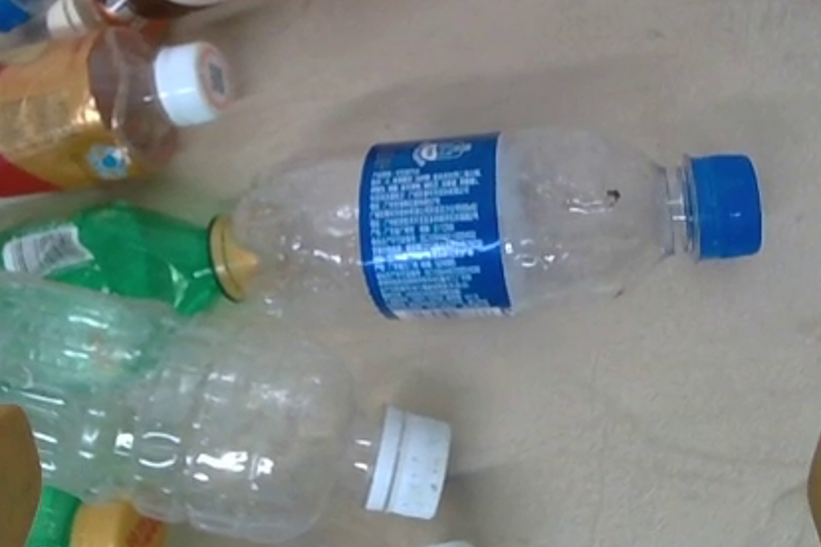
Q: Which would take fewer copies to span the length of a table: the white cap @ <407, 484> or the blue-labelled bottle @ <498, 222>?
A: The blue-labelled bottle
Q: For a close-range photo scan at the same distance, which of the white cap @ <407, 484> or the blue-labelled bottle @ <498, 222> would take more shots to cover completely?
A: The blue-labelled bottle
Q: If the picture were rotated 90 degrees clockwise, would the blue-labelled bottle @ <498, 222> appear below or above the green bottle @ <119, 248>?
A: Below
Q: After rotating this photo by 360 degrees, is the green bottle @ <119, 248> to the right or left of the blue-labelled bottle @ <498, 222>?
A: Left
